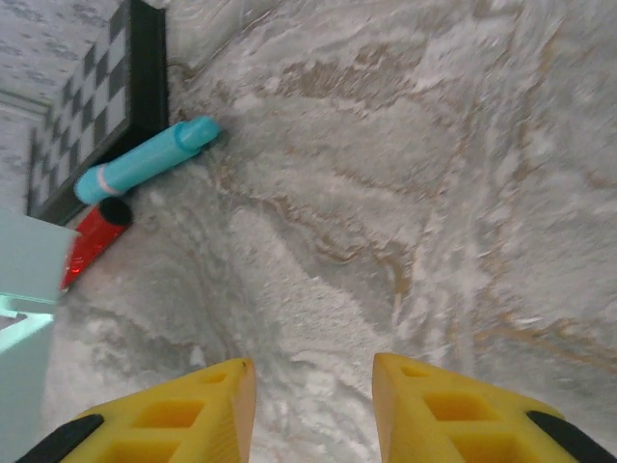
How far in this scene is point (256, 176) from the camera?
0.299m

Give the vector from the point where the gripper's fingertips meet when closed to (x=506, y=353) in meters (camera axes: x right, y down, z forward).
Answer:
(0.088, 0.020, 0.075)

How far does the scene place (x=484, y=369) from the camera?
174 mm

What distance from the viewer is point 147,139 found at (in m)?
0.398

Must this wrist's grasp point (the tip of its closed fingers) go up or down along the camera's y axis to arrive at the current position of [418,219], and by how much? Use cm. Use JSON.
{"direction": "up", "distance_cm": 4.2}

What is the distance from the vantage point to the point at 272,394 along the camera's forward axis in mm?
257

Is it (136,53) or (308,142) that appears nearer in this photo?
(308,142)

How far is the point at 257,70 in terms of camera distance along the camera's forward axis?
0.315 m

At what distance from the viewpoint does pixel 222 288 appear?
1.013 ft

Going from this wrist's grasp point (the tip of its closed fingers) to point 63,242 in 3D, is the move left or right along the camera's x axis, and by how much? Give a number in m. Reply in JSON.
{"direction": "left", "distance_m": 0.124}

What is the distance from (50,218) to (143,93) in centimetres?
29.4

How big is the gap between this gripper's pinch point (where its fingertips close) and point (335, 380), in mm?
144

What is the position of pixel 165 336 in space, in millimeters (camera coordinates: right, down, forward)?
(-137, 99, 355)

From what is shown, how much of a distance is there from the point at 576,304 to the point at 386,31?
18.7 cm

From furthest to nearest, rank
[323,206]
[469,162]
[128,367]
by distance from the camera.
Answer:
1. [128,367]
2. [323,206]
3. [469,162]

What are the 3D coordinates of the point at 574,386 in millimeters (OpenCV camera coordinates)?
(107, 63, 151)

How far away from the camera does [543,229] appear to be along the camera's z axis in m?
0.166

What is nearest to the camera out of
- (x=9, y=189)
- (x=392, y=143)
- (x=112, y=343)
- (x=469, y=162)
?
(x=469, y=162)

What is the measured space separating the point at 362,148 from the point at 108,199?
31.7 centimetres

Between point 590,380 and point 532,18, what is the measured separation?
16.5cm

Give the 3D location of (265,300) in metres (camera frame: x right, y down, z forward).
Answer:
(-0.032, 0.050, 0.274)

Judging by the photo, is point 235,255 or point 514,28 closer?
point 514,28

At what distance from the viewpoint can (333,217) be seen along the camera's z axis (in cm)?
24.4

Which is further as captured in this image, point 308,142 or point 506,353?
point 308,142

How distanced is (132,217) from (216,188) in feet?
0.522

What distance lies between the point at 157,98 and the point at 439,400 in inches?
16.53

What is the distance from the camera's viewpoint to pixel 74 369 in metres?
0.487
